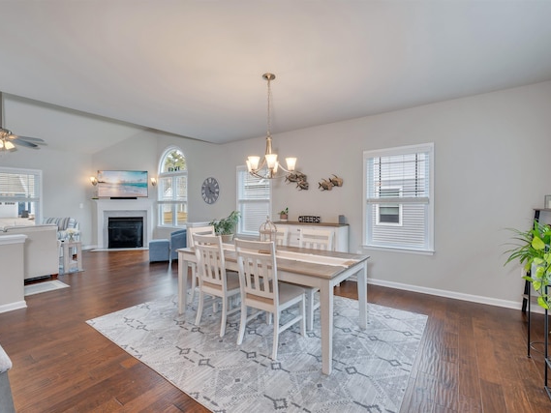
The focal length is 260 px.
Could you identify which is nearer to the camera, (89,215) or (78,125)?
(78,125)

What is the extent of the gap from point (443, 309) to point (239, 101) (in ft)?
12.5

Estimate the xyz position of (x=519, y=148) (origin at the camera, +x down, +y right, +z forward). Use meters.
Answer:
(-0.71, 2.99, 3.24)

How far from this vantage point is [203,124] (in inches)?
185

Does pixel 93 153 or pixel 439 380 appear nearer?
pixel 439 380

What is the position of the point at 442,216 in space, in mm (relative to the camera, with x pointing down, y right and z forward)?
(136, 2340, 3706)

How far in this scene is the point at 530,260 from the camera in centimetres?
194

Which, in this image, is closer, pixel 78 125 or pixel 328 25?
pixel 328 25

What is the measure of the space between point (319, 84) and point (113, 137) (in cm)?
664

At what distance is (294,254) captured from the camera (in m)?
2.88

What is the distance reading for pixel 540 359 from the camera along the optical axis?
2270 mm

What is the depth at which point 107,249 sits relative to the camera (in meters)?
7.48

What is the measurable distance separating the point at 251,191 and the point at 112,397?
440 cm

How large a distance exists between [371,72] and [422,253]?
2615 mm

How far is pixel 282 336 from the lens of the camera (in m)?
2.67

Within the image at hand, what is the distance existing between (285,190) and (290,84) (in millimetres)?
2433

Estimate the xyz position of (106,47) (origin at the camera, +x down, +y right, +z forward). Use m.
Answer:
(-1.45, -1.55, 2.38)

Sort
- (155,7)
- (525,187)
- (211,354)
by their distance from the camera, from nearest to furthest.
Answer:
(155,7) → (211,354) → (525,187)

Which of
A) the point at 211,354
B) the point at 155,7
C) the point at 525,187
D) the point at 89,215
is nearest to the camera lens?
the point at 155,7

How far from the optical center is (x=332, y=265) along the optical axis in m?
2.46

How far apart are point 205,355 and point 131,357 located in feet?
2.14

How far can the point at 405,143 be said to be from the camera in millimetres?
3964

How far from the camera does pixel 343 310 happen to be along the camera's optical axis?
328 centimetres
